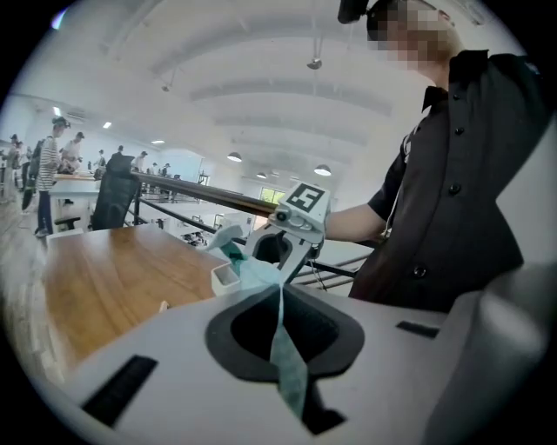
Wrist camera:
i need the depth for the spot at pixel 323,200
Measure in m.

0.208

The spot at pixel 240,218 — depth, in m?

5.722

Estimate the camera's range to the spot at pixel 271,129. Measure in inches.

152.0

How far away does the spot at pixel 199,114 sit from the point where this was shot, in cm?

313.0

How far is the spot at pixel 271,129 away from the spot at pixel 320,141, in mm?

1658

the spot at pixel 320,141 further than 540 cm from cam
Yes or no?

No.

